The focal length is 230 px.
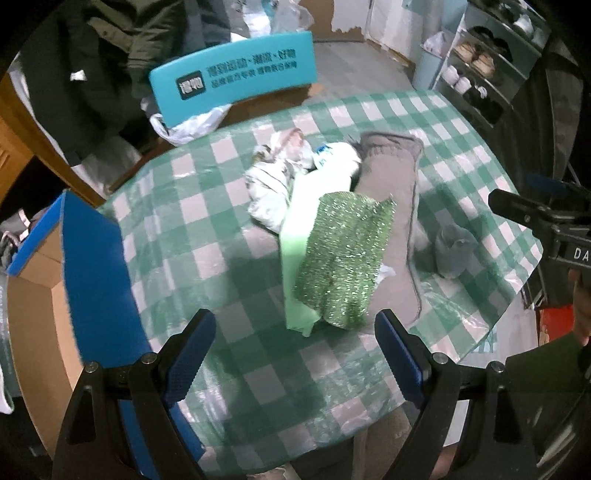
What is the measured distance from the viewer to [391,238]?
0.19 meters

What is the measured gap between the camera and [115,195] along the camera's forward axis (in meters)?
0.25

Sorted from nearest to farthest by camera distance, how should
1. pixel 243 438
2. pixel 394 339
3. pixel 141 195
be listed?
pixel 394 339
pixel 243 438
pixel 141 195

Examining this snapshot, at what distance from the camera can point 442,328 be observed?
200 millimetres

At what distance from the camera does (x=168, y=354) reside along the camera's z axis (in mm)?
68

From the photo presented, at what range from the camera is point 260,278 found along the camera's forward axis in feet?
0.75

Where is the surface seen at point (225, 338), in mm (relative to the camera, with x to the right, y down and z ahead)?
(-67, 88, 202)

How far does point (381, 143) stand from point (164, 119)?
40.4 cm

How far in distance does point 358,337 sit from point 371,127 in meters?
0.30

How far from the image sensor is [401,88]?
918 millimetres

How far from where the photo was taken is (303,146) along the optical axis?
0.26 metres

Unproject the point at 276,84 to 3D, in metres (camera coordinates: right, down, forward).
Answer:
(-0.038, -0.349, 0.389)

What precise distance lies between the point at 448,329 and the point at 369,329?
0.10 meters

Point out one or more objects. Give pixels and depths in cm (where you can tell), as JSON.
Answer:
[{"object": "grey garment", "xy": [395, 192]}, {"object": "glittery green cloth", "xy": [344, 259], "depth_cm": 16.1}, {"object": "small grey sock", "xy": [453, 251], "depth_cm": 20.5}, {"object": "crumpled white patterned cloth", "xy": [273, 185], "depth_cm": 22.6}, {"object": "green checked tablecloth", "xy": [177, 229], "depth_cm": 23.3}]

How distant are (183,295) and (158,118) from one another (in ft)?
1.27

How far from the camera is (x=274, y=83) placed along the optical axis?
1.262 ft

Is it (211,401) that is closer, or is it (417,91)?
(211,401)

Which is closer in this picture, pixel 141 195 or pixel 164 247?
pixel 164 247
